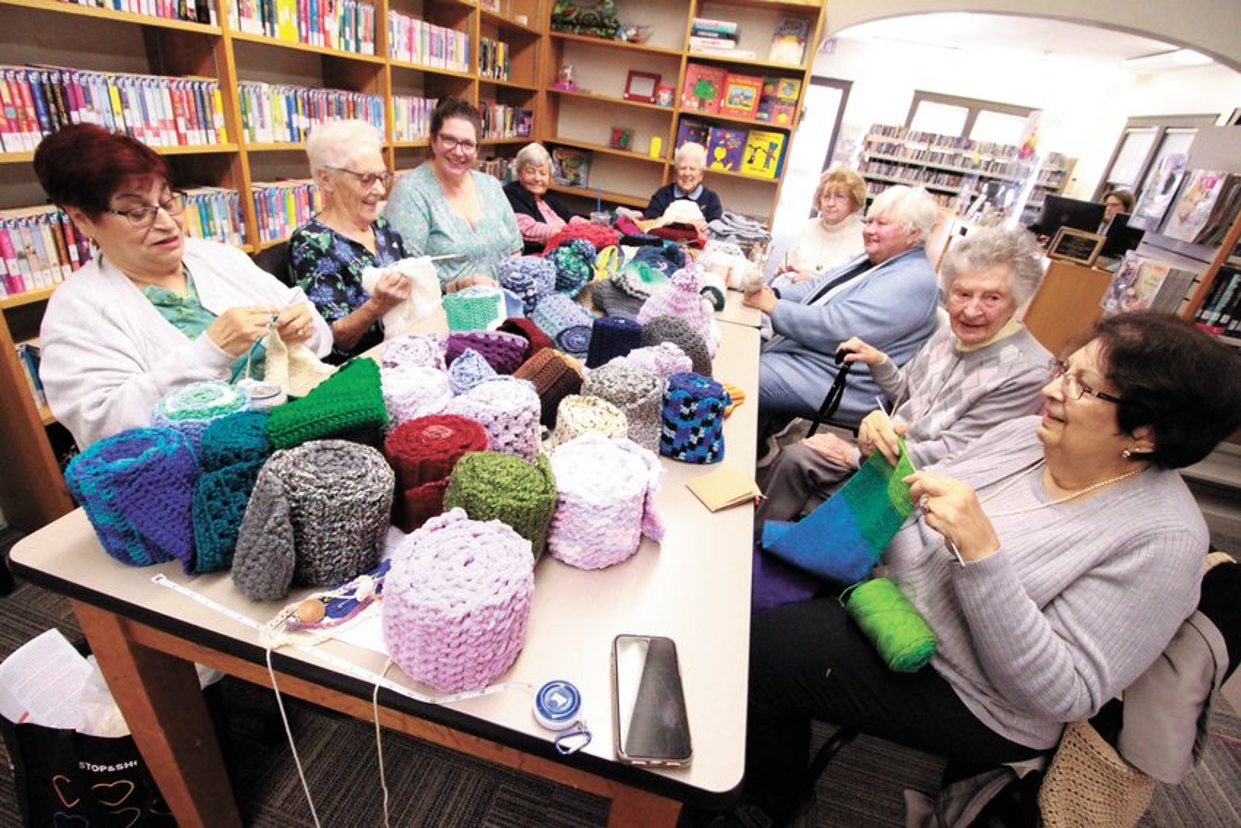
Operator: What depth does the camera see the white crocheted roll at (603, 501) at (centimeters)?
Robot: 79.6 centimeters
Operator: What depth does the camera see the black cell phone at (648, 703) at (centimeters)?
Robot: 67.9 centimeters
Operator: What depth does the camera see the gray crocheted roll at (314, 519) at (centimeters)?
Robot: 70.6 centimeters
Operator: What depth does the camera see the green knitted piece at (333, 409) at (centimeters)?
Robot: 78.3 centimeters
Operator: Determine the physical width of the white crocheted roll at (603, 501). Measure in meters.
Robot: 0.155 meters
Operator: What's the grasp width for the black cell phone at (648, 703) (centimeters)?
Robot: 6.9 centimeters
